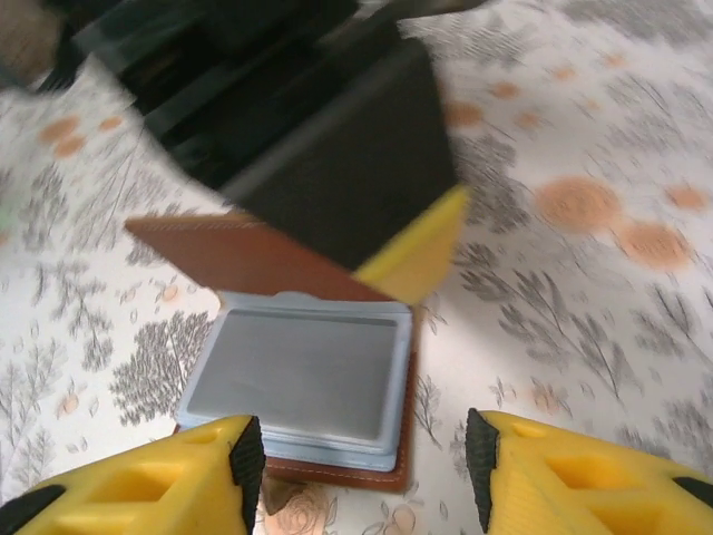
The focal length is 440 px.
Operator: Pixel (557, 400) or pixel (606, 45), farther from camera?
[A] pixel (557, 400)
[B] pixel (606, 45)
Robot: B
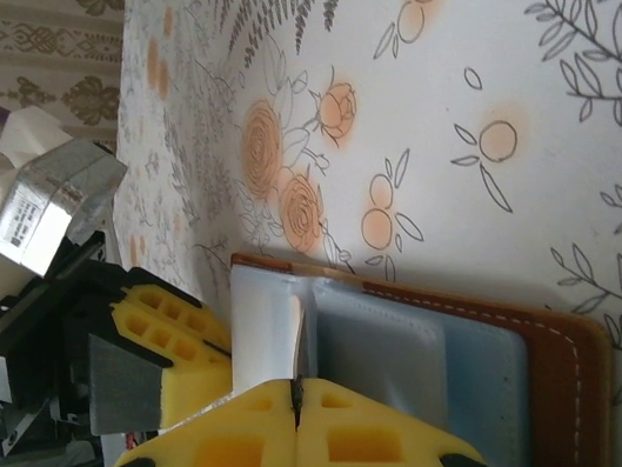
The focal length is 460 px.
Operator: The thin credit card seen at (298, 329) or the sleeve seen at (381, 346), farther from camera?
[A] the sleeve
[B] the thin credit card
Robot: B
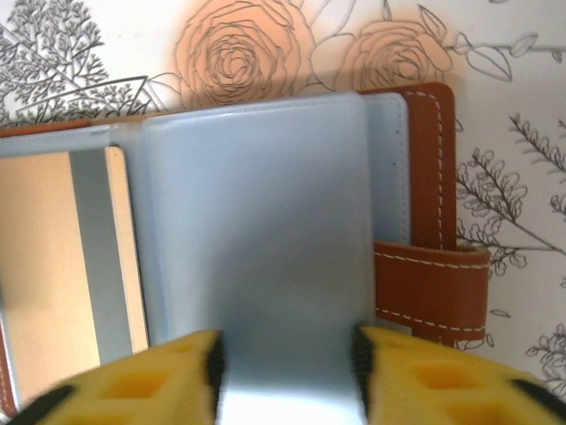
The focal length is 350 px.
Operator: The pale blue-grey sheet seen at (256, 221) or pixel (15, 404), farther from camera?
[A] pixel (15, 404)
[B] the pale blue-grey sheet seen at (256, 221)
Robot: A
